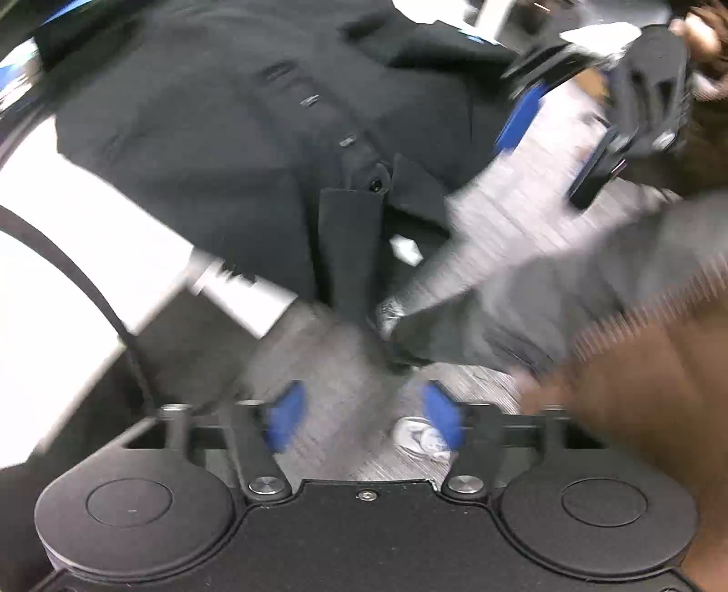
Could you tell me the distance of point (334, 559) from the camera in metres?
0.04

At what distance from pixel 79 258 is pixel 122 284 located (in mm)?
63

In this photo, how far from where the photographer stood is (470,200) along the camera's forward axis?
1.12 meters

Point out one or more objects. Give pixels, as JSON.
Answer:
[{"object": "white table", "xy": [55, 219]}]

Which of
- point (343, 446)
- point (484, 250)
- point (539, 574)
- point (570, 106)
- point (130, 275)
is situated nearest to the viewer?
point (539, 574)

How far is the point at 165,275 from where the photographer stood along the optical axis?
0.20m

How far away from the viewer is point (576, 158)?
129.0cm

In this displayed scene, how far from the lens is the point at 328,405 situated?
0.81 meters

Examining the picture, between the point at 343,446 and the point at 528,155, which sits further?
the point at 528,155

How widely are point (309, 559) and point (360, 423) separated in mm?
815

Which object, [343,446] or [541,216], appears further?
[541,216]

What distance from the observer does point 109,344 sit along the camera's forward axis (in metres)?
0.19

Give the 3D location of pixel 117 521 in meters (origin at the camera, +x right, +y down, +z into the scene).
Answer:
(-0.045, 0.038, 0.038)

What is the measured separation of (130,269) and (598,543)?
279mm

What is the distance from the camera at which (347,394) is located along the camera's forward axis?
82.5cm

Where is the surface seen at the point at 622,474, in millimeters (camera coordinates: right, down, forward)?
(55, 37, 52)

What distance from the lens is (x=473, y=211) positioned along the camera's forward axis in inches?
43.60

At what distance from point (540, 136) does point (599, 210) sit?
1.421 ft
